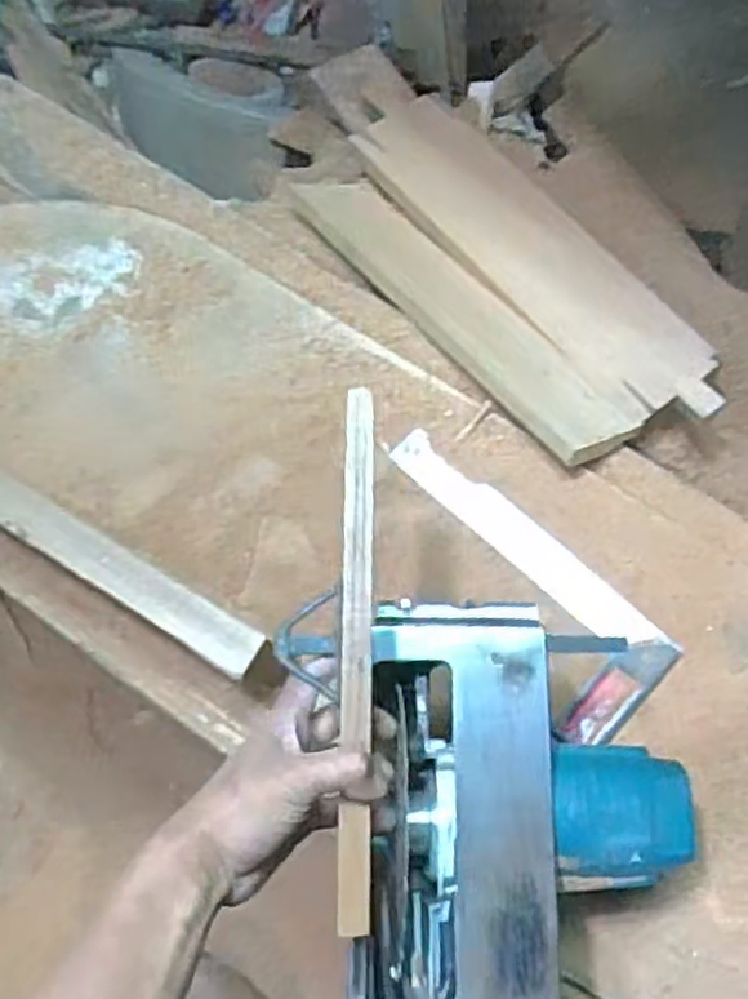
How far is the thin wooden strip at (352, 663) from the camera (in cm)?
51.4
